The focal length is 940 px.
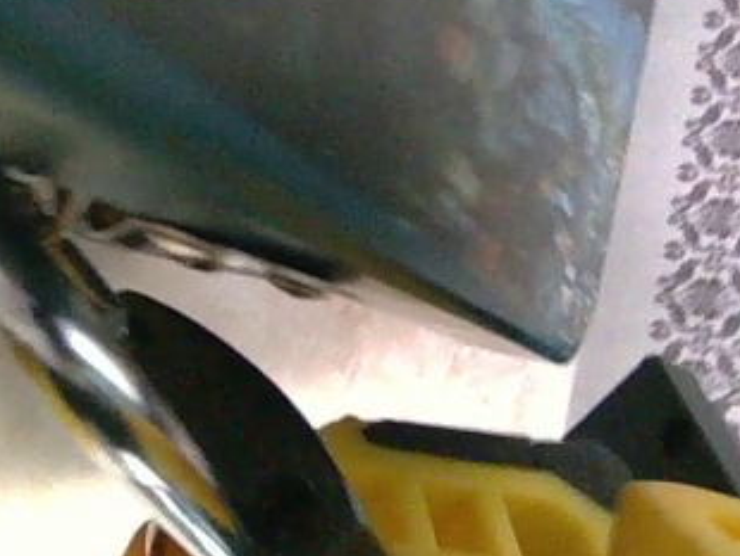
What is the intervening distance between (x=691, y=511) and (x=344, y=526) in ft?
0.103

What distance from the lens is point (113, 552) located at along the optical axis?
173 mm

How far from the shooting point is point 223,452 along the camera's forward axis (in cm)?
9.2

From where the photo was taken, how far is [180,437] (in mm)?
90

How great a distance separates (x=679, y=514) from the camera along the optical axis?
8.8cm

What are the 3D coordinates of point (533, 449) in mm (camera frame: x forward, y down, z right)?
(138, 24, 22)

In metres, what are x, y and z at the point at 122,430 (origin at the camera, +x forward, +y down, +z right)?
(0.089, 0.014, -0.023)

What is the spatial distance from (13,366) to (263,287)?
78 millimetres

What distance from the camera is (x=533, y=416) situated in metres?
0.544

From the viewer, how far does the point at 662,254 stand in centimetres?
72.1

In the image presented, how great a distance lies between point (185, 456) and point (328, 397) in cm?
16.7

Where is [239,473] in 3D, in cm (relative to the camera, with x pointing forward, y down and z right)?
(9.1, 1.9, -1.3)

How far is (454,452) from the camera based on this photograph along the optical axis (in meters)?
0.132

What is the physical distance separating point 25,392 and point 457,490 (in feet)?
0.216

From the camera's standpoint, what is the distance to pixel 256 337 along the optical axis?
0.210 meters

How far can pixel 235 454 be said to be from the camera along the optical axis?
0.092m
